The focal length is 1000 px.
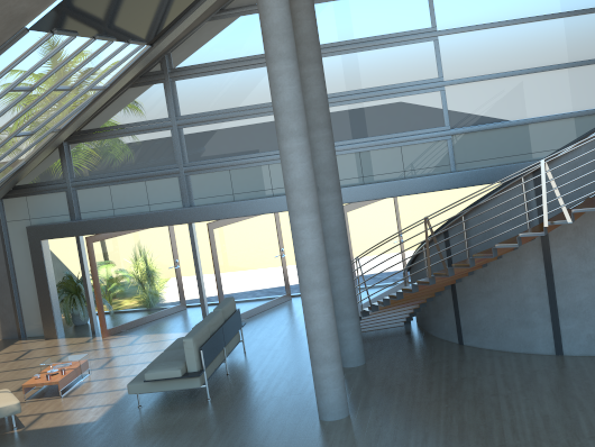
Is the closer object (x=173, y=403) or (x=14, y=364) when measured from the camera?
(x=173, y=403)

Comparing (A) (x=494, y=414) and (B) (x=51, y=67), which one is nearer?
(A) (x=494, y=414)

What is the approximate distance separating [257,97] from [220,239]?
107 inches

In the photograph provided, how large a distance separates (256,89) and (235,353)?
493 cm

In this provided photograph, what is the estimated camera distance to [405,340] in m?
15.5

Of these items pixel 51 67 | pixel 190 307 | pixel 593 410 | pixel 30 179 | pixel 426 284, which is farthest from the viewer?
pixel 190 307

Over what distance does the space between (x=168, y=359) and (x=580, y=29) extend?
9.23m

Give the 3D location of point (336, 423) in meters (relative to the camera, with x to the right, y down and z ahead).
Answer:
(0.47, 2.40, 12.03)

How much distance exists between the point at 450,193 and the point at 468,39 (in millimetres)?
18202

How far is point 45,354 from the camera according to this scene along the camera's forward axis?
18.5 meters

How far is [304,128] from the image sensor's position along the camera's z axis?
11.8 m

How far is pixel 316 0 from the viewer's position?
17755mm

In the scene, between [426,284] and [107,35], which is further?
[107,35]

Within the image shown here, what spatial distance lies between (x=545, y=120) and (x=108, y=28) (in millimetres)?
7953

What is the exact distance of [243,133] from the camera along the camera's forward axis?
1835 cm

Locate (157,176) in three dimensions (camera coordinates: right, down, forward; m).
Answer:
(-2.64, -0.88, 18.86)

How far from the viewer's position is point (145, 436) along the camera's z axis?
12680 millimetres

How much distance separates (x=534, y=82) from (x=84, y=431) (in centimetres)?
984

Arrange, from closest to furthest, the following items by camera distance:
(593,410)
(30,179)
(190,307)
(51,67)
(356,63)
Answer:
(593,410), (51,67), (356,63), (30,179), (190,307)

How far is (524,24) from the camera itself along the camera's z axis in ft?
57.5

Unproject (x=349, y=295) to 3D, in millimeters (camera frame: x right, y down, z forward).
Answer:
(751, 1039, 14349)

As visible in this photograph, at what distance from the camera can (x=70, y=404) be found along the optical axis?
14.7 meters

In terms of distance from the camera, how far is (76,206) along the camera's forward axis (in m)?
19.5
